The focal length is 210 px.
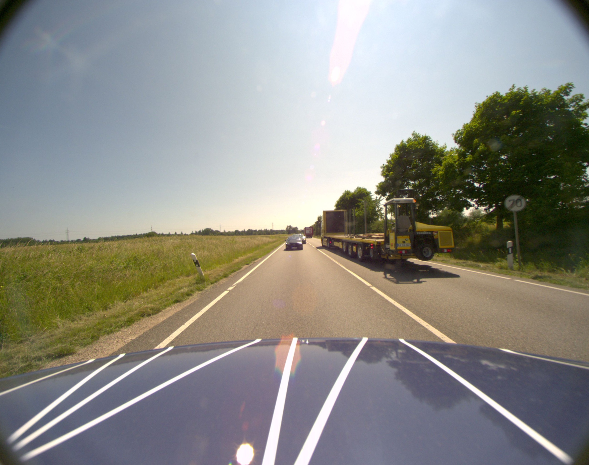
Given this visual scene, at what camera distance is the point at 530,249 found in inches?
403

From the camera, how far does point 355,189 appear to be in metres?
43.8

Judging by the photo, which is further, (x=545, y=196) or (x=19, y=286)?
(x=545, y=196)

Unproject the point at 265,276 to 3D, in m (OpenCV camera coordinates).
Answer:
(-1.20, 1.68, 8.30)

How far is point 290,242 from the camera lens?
1956cm

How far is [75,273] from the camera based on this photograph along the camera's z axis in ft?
22.6

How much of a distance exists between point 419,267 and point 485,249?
8.69 m

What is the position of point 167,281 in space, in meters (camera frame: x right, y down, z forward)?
(-4.73, 1.71, 7.60)

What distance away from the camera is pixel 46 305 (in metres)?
4.67

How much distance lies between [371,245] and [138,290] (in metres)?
8.58

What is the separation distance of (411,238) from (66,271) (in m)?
11.0

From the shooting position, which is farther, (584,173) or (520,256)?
(584,173)

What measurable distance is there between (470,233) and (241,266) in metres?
9.43

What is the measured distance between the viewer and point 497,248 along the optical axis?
457 inches

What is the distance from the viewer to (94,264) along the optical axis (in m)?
7.91

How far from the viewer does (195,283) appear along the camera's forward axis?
6.56m

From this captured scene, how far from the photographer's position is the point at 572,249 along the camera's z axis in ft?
28.8

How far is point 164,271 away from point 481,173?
1740cm

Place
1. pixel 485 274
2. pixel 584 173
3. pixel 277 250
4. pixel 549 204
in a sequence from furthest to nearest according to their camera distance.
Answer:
pixel 277 250 → pixel 584 173 → pixel 549 204 → pixel 485 274

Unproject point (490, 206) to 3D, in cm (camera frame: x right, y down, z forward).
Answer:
(1185, -175, 1254)

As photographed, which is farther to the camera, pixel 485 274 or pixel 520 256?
pixel 520 256

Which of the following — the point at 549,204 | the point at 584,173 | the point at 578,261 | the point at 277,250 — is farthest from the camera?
the point at 277,250

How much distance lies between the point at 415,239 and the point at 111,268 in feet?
36.3
